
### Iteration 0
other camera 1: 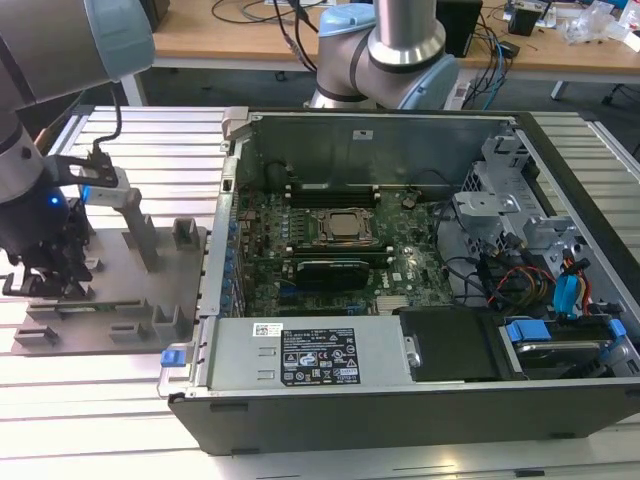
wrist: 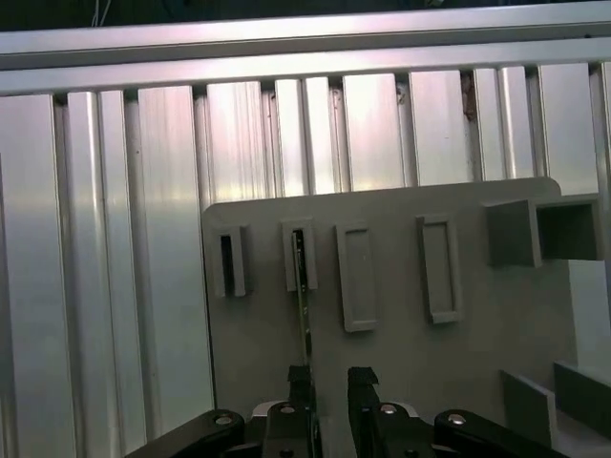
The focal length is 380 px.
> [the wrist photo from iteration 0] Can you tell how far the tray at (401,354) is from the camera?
21.2 cm

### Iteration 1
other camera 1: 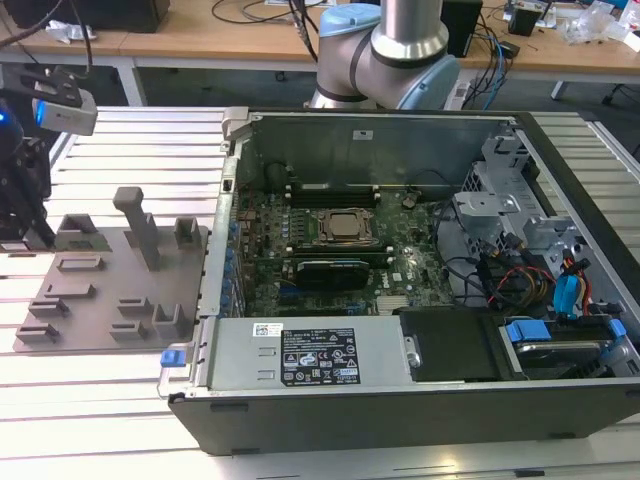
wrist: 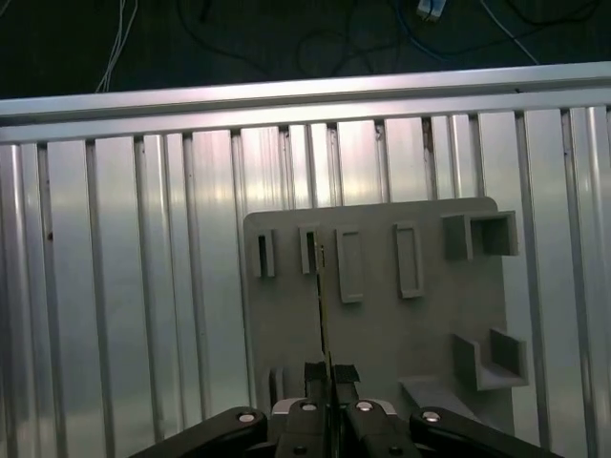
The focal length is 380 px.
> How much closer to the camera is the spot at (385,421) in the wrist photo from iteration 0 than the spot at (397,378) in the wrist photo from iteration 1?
19.6 cm
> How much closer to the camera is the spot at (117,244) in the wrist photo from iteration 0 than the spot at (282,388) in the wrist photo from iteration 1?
6.5 cm
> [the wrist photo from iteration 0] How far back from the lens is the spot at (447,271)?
20.5 cm
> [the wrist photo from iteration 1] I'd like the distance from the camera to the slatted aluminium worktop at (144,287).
30.6 cm
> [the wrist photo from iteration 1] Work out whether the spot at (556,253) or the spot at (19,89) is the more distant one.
The spot at (19,89)
